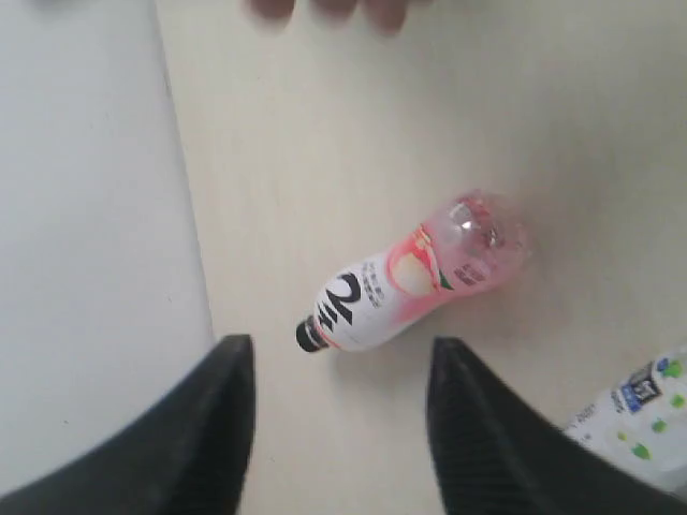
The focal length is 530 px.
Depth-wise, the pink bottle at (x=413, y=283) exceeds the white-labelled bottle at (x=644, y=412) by 8 centimeters.
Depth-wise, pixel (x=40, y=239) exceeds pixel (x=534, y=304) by 12 centimeters.
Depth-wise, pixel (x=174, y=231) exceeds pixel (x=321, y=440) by 10 centimeters.
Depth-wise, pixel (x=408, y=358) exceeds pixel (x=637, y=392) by 15 centimeters.
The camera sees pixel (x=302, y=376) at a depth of 52 centimeters.
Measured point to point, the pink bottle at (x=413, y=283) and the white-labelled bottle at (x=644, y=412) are 15 centimeters apart.
